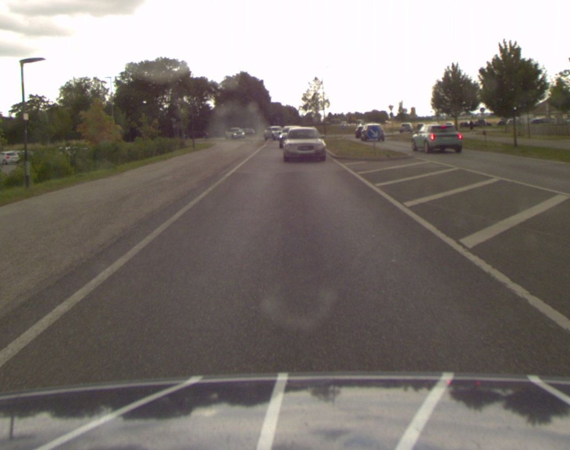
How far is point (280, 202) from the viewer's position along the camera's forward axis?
1035 cm

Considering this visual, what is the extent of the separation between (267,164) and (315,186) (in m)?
7.81

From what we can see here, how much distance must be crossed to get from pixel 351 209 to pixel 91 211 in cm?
595

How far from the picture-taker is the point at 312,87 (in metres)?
75.3

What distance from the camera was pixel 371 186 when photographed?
41.5 ft

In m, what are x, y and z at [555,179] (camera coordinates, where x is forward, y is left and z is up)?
(13.23, -7.33, 1.28)

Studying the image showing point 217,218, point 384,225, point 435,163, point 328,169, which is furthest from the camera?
point 435,163

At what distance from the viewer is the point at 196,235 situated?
7622 millimetres

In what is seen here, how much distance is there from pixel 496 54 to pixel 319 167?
19.5m

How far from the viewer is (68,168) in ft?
75.4

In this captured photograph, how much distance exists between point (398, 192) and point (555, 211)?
138 inches

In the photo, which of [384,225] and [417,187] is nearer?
[384,225]

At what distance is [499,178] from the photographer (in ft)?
44.7

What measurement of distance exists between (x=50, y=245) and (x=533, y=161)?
1725 centimetres

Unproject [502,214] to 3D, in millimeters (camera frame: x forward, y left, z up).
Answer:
(8701, -3817, 232)

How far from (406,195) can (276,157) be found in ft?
45.7

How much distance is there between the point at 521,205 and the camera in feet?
31.0

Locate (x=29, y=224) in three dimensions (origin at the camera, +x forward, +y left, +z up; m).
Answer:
(10.14, 5.21, 0.05)

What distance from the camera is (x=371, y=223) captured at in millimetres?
8102

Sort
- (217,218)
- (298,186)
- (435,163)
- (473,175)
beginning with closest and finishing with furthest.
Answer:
(217,218)
(298,186)
(473,175)
(435,163)

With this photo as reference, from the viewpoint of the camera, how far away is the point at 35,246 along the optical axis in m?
8.01

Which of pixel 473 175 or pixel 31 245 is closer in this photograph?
pixel 31 245

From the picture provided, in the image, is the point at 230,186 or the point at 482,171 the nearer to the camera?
the point at 230,186
